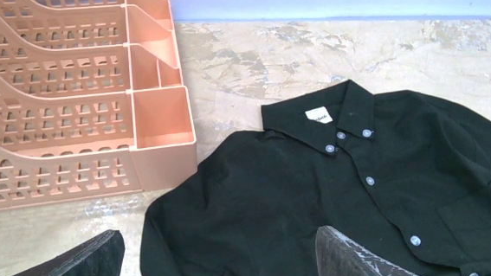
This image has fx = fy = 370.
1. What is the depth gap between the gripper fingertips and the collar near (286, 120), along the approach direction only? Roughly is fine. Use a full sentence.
The fingertips would draw level with the collar near (286, 120) after a forward move of 32 cm.
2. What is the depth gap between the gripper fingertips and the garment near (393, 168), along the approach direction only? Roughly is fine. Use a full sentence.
The fingertips would draw level with the garment near (393, 168) after a forward move of 25 cm.
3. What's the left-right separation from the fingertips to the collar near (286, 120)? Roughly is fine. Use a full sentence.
The lateral offset of the collar near (286, 120) from the gripper fingertips is 7 cm to the right.
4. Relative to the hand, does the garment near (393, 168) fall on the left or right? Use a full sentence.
From the hand's current position, the garment near (393, 168) is to the right.
